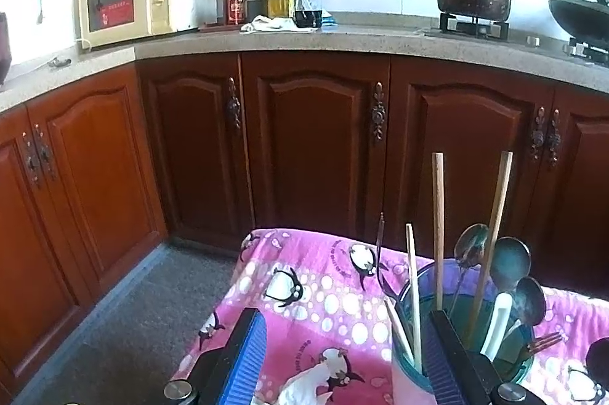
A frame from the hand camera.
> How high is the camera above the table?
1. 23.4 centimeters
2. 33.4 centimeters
2
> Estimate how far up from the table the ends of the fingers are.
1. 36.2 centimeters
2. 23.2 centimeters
2
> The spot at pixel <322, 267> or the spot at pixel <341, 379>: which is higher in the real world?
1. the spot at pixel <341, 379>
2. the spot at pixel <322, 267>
2
